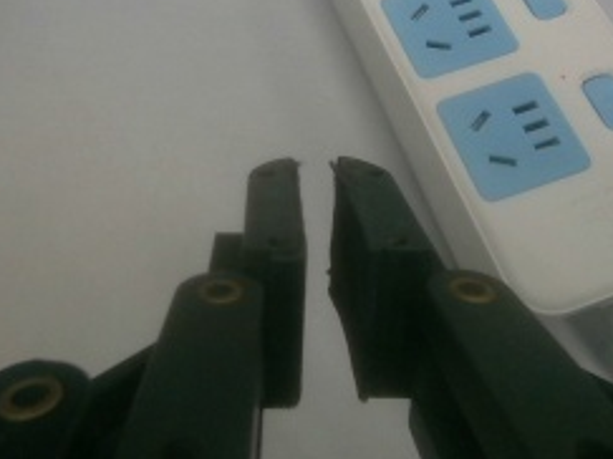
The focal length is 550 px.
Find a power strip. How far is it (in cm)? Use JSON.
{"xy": [583, 203], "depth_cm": 15.0}
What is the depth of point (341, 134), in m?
0.195
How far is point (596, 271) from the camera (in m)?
0.143
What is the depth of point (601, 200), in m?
0.150
